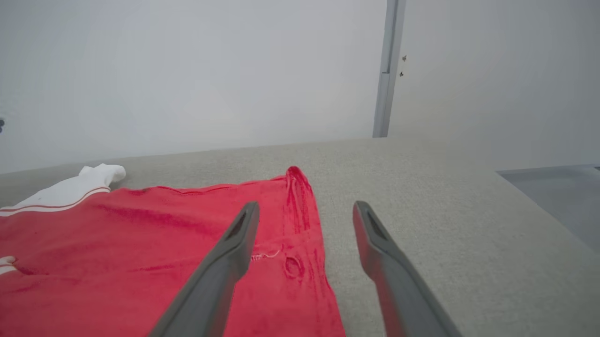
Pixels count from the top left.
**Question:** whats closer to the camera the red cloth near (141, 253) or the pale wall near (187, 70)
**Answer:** I'd say the red cloth.

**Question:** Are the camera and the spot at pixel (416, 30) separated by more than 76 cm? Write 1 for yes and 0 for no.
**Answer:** 0

